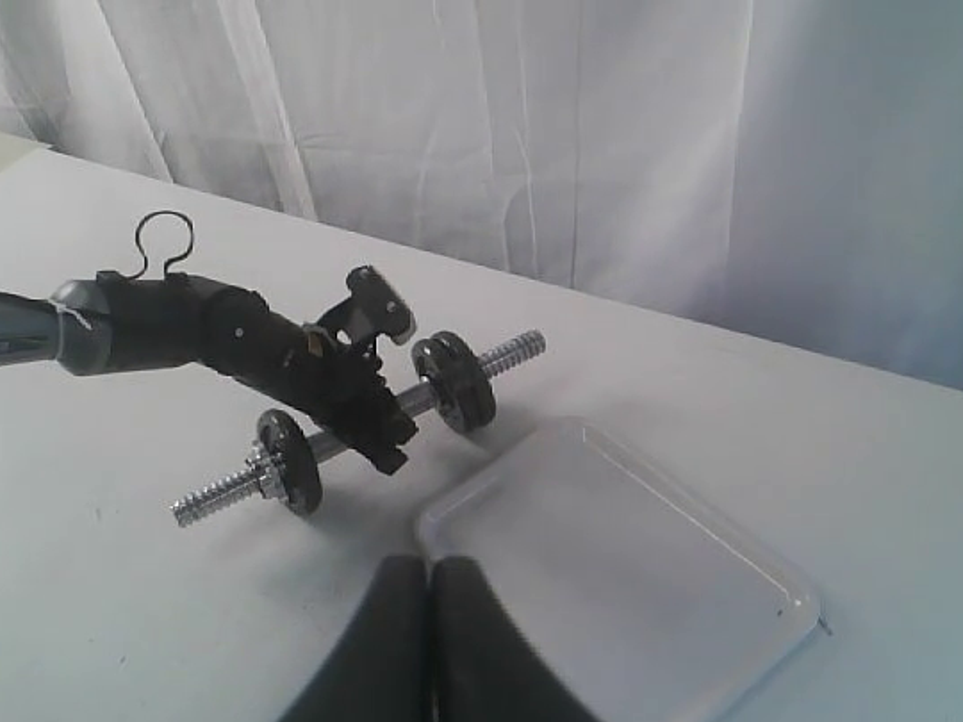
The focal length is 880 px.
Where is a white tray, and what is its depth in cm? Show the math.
Pixel: (651, 605)
Opposite edges: (501, 458), (746, 690)
Span in the image = √((746 - 501)² + (690 - 458)²) = 337 px
True span ≈ 26.4 cm
Depth = focal length · true span / span in the image = 880 · 26.4 / 337 = 68.9 cm
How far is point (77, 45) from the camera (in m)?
1.273
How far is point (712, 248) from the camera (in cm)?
84.3
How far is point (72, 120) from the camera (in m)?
1.415
